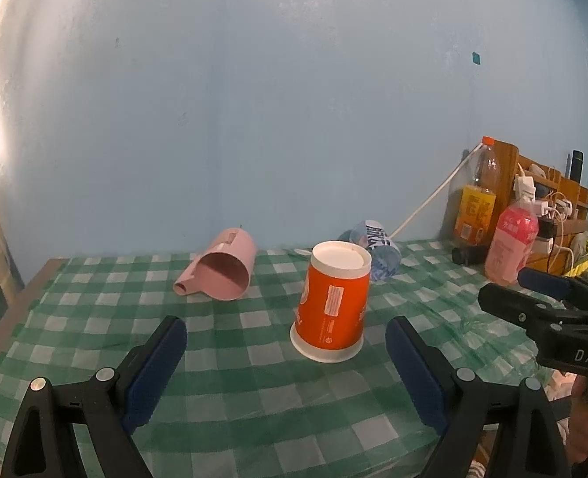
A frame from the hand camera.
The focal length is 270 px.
Q: How far does the camera sit from the green checked tablecloth located at x=242, y=390? Answer in centimetres.
A: 22.6 centimeters
Q: Camera distance of the point at x=308, y=239? Answer in centimetres.
A: 52.0 centimeters
Q: What distance is the orange cup located at x=333, y=300 from the camera at? Answer in centimetres.
A: 24.8 centimeters
Q: Is the point at x=301, y=405 more in the foreground than the pink cup located at x=223, y=265?
A: Yes
